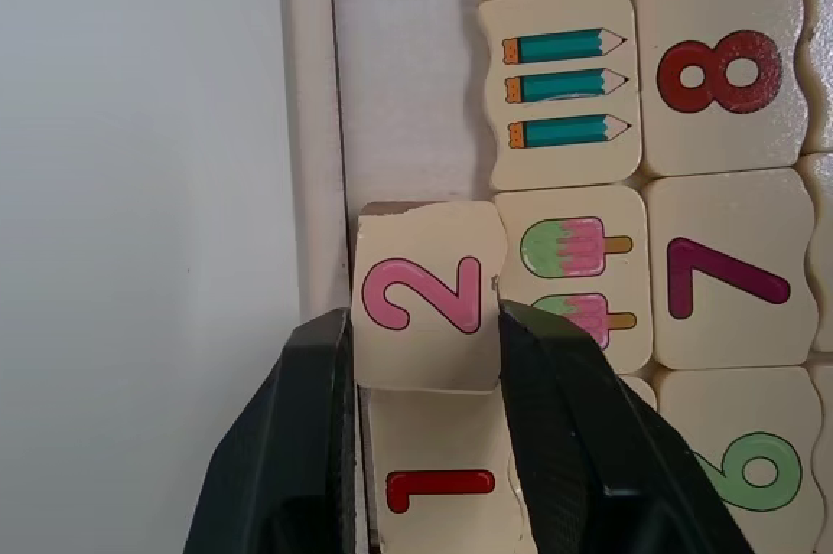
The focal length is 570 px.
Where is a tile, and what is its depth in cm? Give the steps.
Pixel: (725, 106)
Edges: (641, 75), (793, 67)
Size in the image = √((793 − 641)² + (75 − 67)²) = 152 px
True size ≈ 2.6 cm
Distance from the camera = focal length × true size ÷ size in the image = 570 × 2.6 ÷ 152 = 9.8 cm
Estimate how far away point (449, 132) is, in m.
0.11
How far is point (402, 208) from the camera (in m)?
0.11
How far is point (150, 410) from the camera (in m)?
0.12
